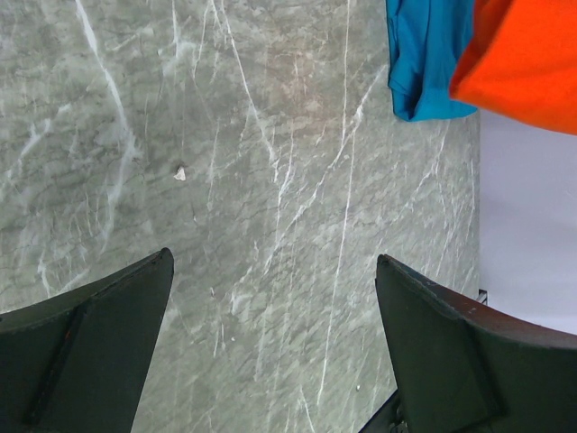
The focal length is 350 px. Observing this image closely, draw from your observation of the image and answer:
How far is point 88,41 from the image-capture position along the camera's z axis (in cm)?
22.2

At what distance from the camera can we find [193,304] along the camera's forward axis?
0.973 feet

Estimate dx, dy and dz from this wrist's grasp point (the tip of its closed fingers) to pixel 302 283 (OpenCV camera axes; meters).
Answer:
(0.022, 0.052, 0.233)

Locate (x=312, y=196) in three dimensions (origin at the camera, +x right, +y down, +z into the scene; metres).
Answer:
(0.027, -0.024, 0.376)

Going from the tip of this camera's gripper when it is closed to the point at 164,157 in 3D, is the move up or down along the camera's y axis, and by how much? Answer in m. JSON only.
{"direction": "up", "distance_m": 0.064}

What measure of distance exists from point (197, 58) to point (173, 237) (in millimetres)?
141

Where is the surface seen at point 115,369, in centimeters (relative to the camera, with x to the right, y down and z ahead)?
(-5.0, 4.4, 10.1)

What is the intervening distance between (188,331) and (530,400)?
0.277 meters

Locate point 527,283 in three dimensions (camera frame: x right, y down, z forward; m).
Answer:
(0.491, 0.132, 0.712)

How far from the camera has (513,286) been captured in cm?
73.6

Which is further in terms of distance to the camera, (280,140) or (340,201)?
(340,201)

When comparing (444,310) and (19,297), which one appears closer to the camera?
(444,310)

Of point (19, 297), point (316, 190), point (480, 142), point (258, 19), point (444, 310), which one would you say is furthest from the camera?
point (480, 142)

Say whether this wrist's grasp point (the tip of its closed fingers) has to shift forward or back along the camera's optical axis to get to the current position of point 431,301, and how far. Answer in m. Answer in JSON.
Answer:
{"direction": "back", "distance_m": 0.056}

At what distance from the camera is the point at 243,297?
331 millimetres

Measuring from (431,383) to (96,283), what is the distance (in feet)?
0.324

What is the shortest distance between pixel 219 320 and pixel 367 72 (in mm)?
320

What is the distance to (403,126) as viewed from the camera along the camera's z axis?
1.566 ft

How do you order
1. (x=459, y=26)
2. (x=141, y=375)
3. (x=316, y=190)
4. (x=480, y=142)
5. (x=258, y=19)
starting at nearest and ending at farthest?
(x=141, y=375), (x=258, y=19), (x=316, y=190), (x=459, y=26), (x=480, y=142)

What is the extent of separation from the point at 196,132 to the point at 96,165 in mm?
79

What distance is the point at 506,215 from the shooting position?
692 millimetres

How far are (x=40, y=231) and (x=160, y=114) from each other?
0.112 m

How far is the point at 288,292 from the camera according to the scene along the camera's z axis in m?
0.370

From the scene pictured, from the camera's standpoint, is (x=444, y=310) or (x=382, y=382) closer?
(x=444, y=310)

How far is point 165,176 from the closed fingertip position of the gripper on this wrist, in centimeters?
15.4

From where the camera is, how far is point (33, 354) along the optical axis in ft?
0.226

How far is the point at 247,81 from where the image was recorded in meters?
0.304
